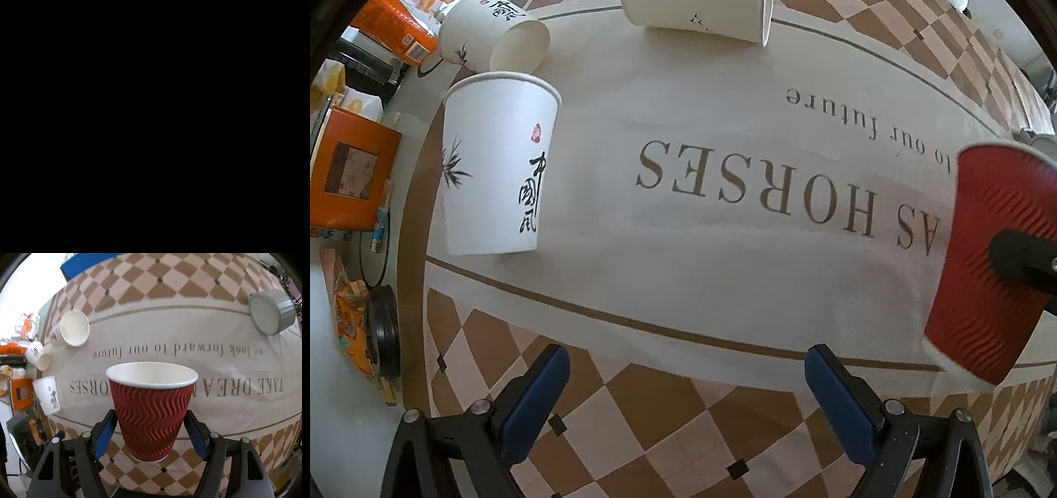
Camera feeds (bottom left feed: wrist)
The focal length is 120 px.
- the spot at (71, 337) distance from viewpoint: 6.7 inches
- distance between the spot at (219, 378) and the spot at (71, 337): 10.7 inches
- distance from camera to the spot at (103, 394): 8.2 inches
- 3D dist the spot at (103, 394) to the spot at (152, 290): 8.7 inches
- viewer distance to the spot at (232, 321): 5.8 inches
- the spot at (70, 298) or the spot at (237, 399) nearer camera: The spot at (237, 399)
